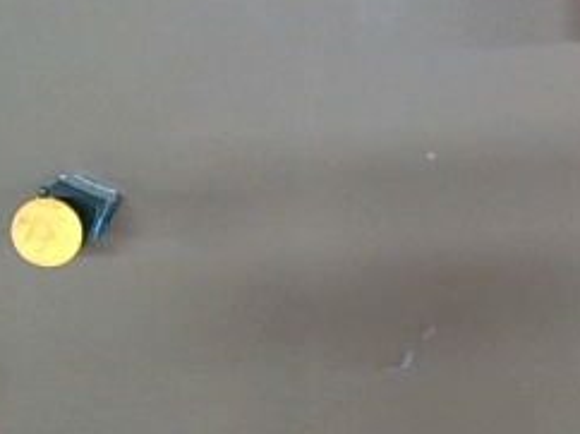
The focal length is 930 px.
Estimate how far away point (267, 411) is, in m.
0.607
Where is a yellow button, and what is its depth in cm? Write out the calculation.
Pixel: (44, 228)
Endpoints: (22, 207), (73, 258)
Size in the image = sqrt((73 - 22)^2 + (258 - 207)^2) = 72 px
Actual size ≈ 4.0 cm
Depth = focal length * actual size / size in the image = 930 * 4.0 / 72 = 51.7 cm
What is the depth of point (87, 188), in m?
0.579
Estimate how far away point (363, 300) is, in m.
0.595
